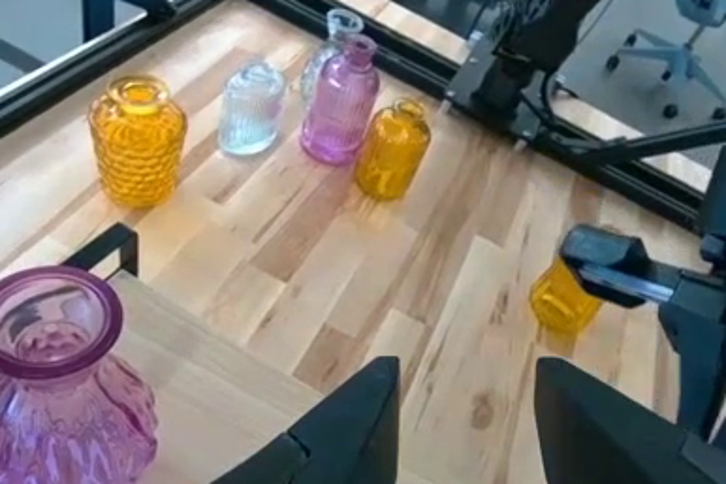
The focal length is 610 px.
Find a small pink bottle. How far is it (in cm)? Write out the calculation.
Location: (348, 83)
Edges: (324, 160), (365, 36)
Apparent size = √((365 - 324)² + (160 - 36)²) = 131 px
Real size ≈ 12.8 cm
Depth = focal length · real size / apparent size = 610 · 12.8 / 131 = 59.6 cm
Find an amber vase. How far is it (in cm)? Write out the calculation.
Location: (136, 119)
Edges: (137, 76), (137, 206)
Apparent size = 206 - 76 = 130 px
Real size ≈ 10.6 cm
Depth = focal length · real size / apparent size = 610 · 10.6 / 130 = 49.7 cm
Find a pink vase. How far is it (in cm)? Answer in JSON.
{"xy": [64, 424], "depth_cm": 18.8}
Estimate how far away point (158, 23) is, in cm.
67.3
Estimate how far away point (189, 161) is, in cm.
57.6
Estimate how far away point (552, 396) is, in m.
0.096
